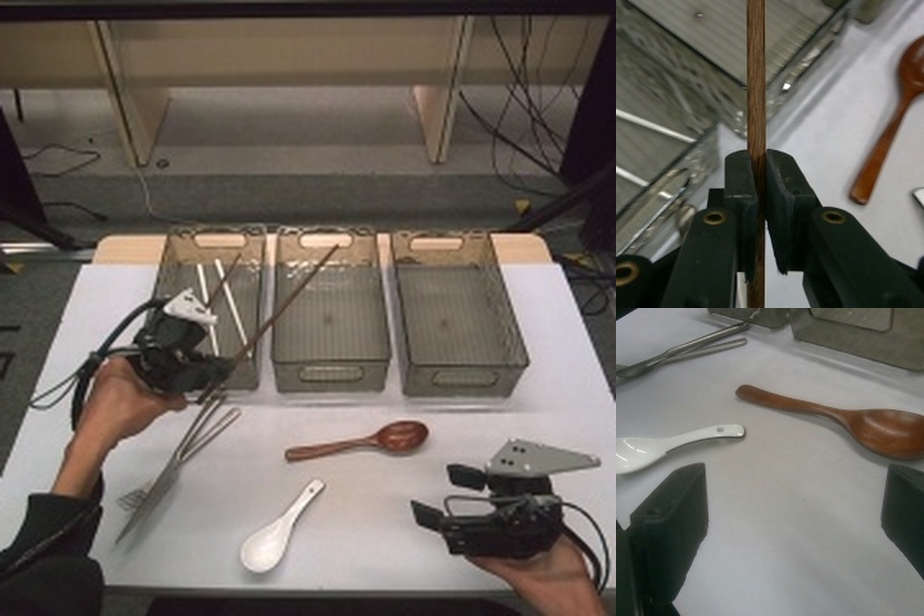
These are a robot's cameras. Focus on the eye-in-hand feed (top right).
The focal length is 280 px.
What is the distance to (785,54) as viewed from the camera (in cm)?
27.1

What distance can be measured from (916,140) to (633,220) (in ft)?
0.77

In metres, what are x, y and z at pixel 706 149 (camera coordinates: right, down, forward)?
(-0.039, -0.003, 0.167)

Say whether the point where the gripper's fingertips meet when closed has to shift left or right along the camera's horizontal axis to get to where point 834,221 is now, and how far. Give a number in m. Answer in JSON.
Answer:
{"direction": "right", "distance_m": 0.021}

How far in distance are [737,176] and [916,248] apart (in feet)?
0.63

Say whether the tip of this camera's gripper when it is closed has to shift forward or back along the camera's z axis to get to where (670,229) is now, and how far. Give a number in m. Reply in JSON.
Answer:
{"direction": "forward", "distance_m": 0.086}

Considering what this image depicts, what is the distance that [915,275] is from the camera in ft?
0.20

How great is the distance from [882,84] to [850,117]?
1.97 inches

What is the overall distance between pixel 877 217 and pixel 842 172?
0.04m

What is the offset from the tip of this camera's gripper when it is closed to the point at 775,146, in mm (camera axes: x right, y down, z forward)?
(9, -13, 122)

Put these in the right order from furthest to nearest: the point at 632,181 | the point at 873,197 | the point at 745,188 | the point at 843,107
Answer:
the point at 843,107 > the point at 873,197 > the point at 632,181 > the point at 745,188

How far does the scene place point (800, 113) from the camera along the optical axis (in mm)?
251

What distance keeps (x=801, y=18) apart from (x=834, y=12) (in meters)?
0.11

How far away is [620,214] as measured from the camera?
12.7 centimetres

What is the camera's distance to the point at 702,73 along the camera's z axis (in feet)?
0.60

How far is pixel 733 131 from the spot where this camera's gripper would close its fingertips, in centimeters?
12.7

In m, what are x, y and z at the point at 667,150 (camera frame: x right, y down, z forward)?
(-0.084, -0.003, 0.220)

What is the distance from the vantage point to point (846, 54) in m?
0.28

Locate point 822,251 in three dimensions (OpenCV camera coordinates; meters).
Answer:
(0.011, 0.021, 0.063)

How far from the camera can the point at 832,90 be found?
0.26m

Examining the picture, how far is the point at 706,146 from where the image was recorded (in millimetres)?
164

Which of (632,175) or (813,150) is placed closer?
(632,175)

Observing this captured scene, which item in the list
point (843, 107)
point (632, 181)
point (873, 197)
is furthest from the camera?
point (843, 107)

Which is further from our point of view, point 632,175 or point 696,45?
point 696,45

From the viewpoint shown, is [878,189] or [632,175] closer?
[632,175]

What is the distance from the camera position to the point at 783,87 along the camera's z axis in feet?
0.67

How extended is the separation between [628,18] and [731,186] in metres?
0.18
